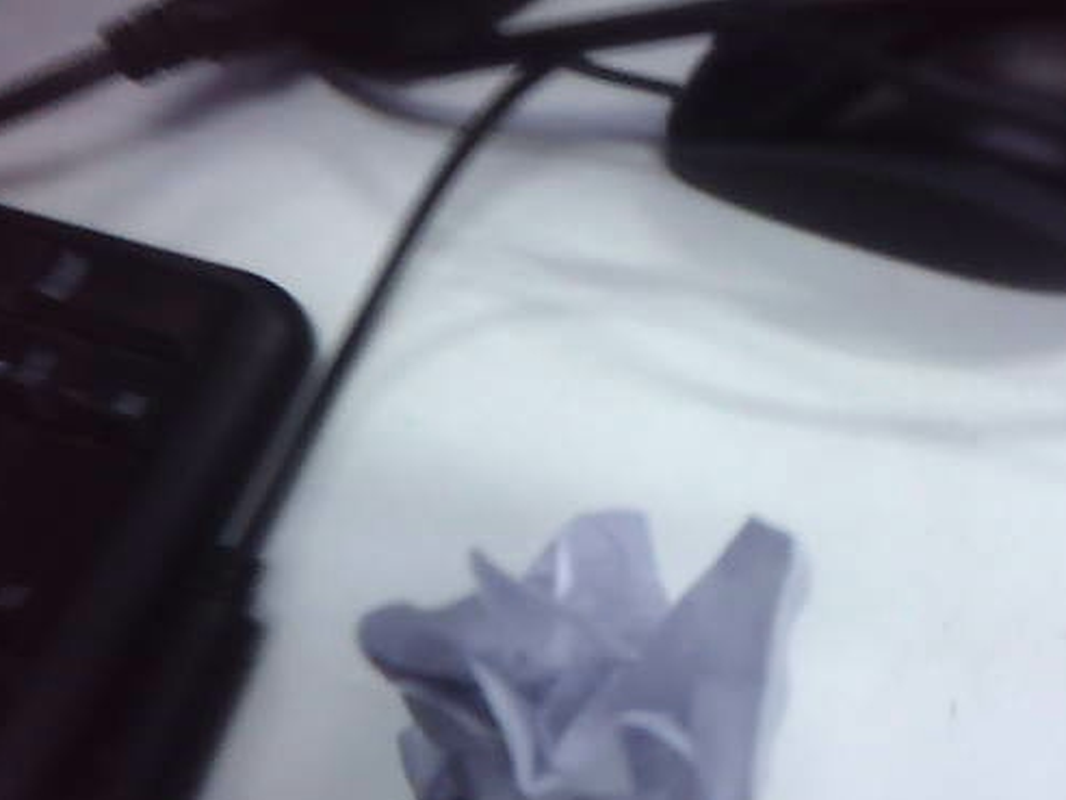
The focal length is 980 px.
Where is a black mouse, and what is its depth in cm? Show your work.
Position in the image: (1010, 146)
Edge pixels: (936, 9), (948, 269)
Size in pixels = sqrt((948 - 936)^2 + (269 - 9)^2) = 260 px
Physical size ≈ 4.7 cm
Depth = focal length * physical size / size in pixels = 980 * 4.7 / 260 = 17.7 cm
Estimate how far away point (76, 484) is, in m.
0.16
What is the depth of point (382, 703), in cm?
16.2
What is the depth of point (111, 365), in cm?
17.3
